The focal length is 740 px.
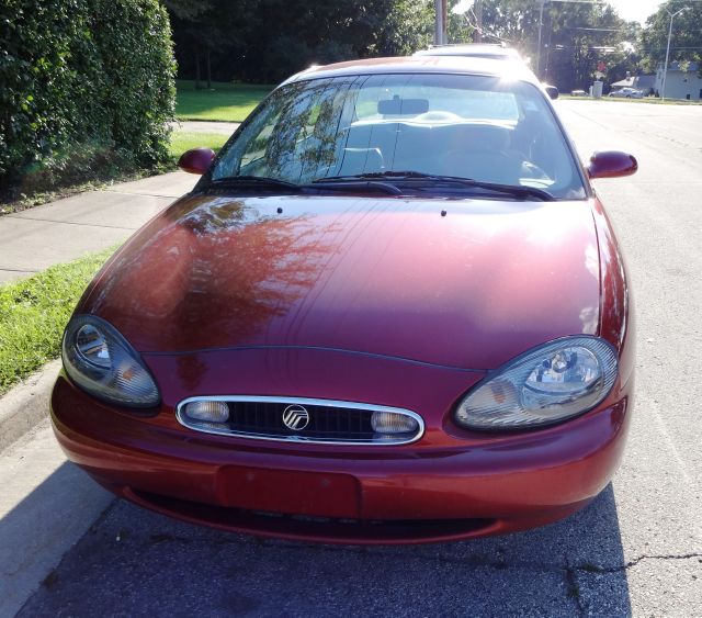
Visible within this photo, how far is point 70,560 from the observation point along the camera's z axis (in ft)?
8.32

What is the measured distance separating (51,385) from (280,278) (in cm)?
164

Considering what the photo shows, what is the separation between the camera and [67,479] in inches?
120

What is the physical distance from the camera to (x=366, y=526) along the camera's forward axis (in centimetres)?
216

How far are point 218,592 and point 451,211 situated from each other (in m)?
1.62

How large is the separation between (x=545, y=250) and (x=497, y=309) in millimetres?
444

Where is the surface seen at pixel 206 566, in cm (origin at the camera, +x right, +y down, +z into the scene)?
(-49, 87, 248)

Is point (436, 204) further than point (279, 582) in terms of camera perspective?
Yes

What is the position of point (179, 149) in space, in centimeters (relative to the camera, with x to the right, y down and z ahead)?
(-262, -243, 1128)

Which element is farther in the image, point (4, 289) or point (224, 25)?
point (224, 25)

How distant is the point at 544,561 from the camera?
8.12ft

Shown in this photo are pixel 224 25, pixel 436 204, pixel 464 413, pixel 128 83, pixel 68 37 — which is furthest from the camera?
pixel 224 25

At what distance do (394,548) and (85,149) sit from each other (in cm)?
699

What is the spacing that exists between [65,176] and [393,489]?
23.8 ft

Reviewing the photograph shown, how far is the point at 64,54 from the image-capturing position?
7.29 metres

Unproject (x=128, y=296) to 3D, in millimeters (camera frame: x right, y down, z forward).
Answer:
(-754, -41, 2504)

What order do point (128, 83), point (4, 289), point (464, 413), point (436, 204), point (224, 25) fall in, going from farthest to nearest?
1. point (224, 25)
2. point (128, 83)
3. point (4, 289)
4. point (436, 204)
5. point (464, 413)

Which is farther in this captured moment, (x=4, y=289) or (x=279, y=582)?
(x=4, y=289)

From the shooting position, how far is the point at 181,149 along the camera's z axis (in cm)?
1130

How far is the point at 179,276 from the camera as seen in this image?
2.59m

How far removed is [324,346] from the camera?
2.14 meters

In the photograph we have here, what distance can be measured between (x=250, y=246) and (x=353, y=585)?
1231 mm

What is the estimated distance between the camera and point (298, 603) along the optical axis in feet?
7.56
